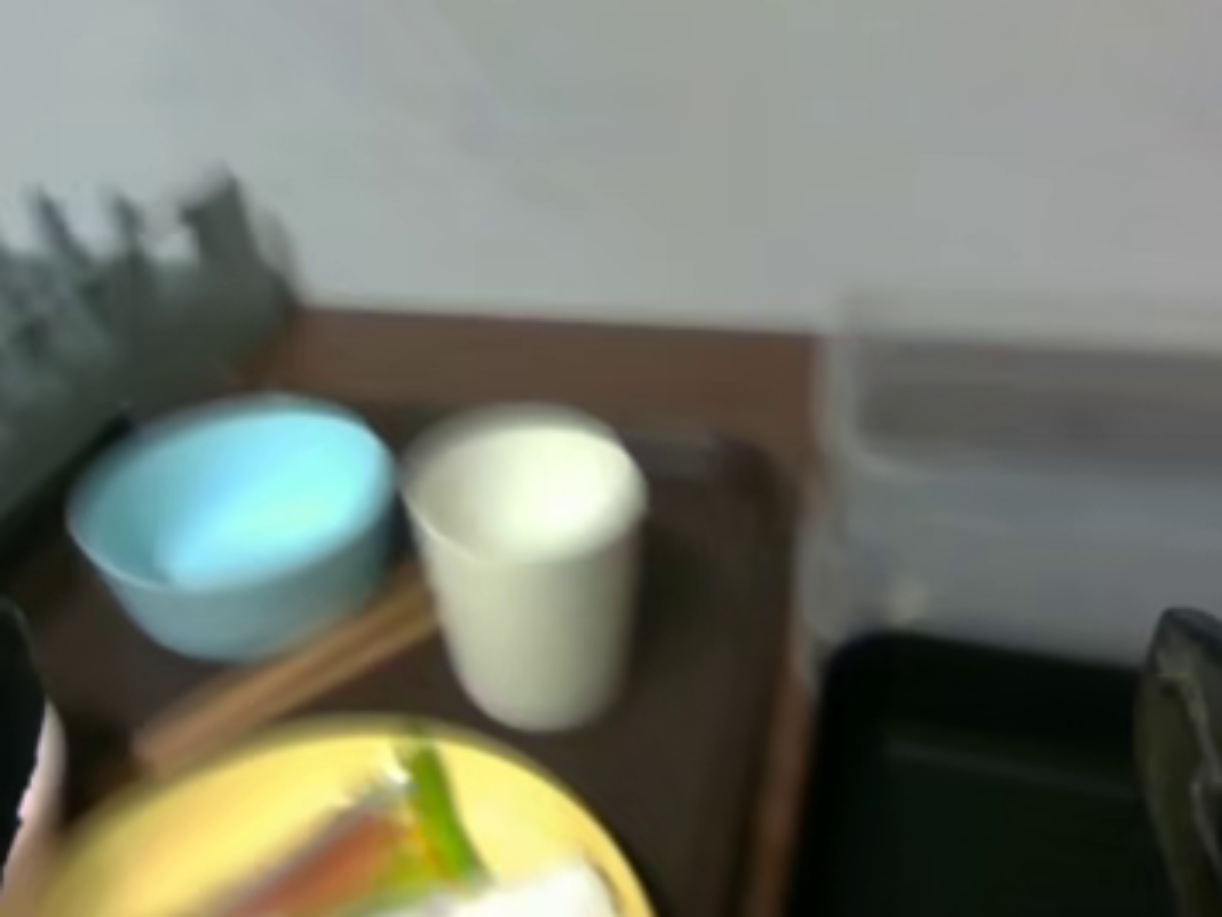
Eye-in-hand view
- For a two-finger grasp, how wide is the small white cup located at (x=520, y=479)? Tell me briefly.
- 67 mm
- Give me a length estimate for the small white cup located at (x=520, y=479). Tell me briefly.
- 110 mm or so.
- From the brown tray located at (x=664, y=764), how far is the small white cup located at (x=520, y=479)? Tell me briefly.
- About 106 mm apart.
